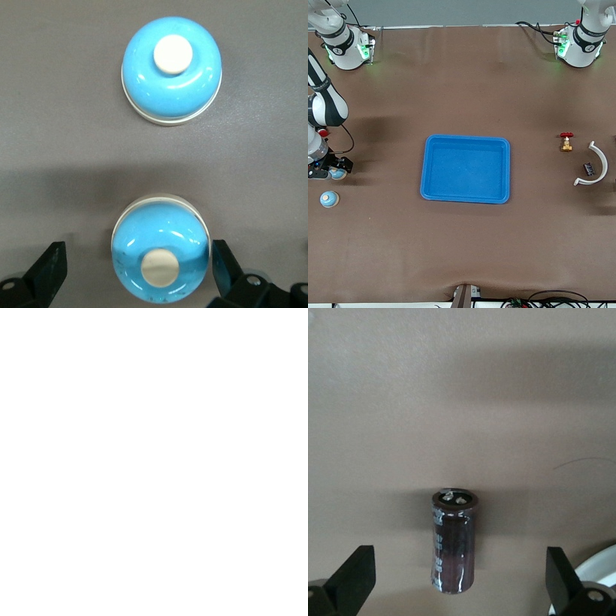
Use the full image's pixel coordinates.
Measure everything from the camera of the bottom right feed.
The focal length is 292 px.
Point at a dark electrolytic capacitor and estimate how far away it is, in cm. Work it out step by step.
Pixel: (454, 539)
Opposite edges: (454, 594), (455, 488)
Span in pixels = √((455 − 454)² + (594 − 488)²) = 106 px
Actual span ≈ 6.7 cm
Depth = focal length × actual span ÷ span in pixels = 292 × 6.7 ÷ 106 = 18.5 cm
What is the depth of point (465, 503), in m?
0.181
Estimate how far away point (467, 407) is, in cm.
17.9
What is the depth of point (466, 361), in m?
0.172
